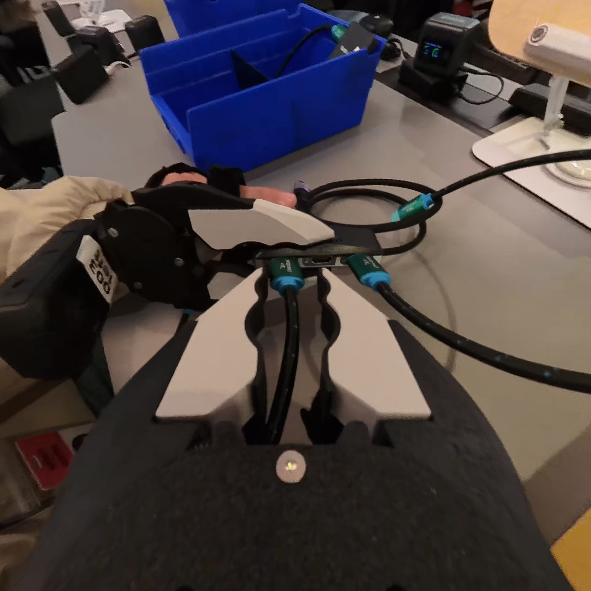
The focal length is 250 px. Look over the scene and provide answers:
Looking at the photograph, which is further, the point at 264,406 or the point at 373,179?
the point at 373,179

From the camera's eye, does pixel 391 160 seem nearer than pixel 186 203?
No

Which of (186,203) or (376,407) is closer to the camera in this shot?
(376,407)

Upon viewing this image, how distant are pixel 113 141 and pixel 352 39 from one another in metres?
0.42

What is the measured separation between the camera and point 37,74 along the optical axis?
149.8cm

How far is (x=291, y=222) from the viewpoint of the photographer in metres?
0.15

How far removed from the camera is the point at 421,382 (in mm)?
70

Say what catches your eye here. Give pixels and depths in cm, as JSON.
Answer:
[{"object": "switch", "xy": [348, 243], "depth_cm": 16.7}, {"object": "table", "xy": [479, 287], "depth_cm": 25.9}]

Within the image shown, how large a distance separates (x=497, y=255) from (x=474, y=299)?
6.8cm

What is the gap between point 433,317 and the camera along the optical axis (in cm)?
24.7

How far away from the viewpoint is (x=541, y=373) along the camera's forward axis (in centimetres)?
8.6

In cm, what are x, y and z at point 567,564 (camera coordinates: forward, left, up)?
(15.6, -17.2, -17.0)

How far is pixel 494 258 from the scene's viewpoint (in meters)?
0.28

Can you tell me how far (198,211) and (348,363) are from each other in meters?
0.13

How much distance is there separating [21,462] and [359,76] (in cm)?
56.1

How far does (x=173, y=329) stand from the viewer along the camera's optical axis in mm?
257

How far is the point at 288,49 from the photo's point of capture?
17.52 inches

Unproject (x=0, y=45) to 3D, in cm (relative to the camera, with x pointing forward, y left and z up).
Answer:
(60.0, 71.5, 60.4)
